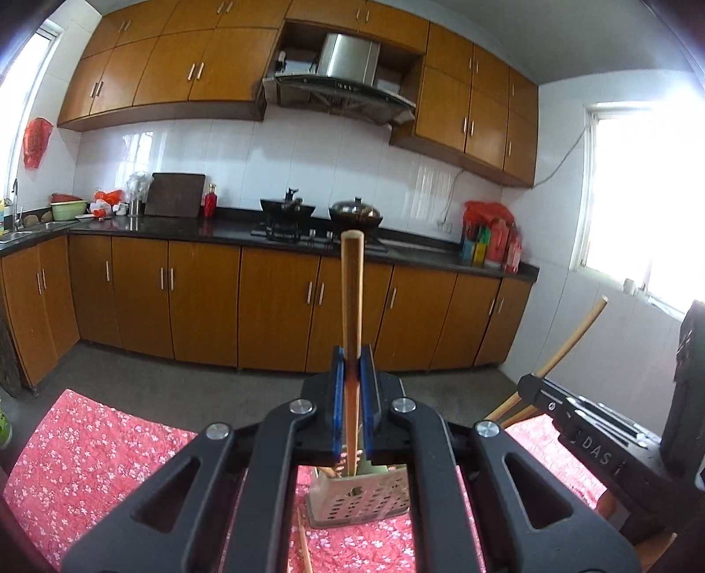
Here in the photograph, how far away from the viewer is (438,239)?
1.99 m

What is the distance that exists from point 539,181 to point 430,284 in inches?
51.25

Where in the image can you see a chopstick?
[352, 299]

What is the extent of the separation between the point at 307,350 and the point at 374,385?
1.38 meters

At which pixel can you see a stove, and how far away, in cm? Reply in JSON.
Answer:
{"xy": [287, 229], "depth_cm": 140.8}

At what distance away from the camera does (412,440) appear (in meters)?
0.06

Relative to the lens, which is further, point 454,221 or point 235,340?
point 454,221

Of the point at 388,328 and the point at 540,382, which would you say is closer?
the point at 540,382

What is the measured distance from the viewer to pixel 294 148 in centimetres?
156.9

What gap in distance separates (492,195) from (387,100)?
130.8 cm

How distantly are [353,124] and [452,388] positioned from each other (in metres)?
1.88

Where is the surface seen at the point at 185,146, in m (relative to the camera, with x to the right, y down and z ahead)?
(-1.112, -0.941, 1.378)

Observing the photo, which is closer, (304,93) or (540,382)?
(540,382)

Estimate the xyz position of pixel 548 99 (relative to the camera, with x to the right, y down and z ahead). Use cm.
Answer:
(160.3, -153.6, 134.6)

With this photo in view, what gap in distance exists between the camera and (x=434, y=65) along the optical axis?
1226 millimetres

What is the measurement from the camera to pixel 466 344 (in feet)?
5.48

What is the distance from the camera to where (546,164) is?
4.956 ft

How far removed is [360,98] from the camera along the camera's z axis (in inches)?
47.44

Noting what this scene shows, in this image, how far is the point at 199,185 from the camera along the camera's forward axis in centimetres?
144.7

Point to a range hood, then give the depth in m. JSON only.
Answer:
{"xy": [343, 84], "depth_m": 1.113}
